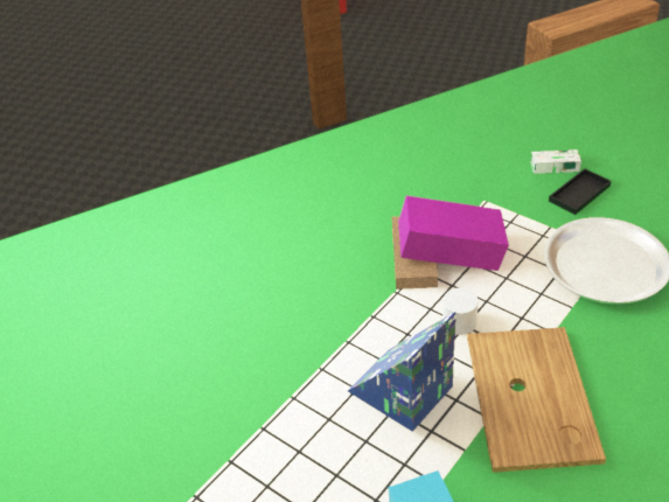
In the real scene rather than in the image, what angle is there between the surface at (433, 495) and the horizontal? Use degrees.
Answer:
0 deg
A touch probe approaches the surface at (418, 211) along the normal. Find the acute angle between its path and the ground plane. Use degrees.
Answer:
76 deg
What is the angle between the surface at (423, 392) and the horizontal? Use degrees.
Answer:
90 deg
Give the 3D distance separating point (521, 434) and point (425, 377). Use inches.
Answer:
5 inches
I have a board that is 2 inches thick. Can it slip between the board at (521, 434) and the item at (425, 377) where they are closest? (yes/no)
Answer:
No
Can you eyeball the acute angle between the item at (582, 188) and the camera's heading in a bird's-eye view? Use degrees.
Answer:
50 deg
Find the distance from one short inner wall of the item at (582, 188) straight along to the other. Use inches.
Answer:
3 inches
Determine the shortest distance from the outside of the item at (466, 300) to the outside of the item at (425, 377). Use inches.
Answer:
3 inches
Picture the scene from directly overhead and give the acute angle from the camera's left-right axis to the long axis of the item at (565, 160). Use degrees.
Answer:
1 deg
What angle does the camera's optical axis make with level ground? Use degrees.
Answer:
42 deg
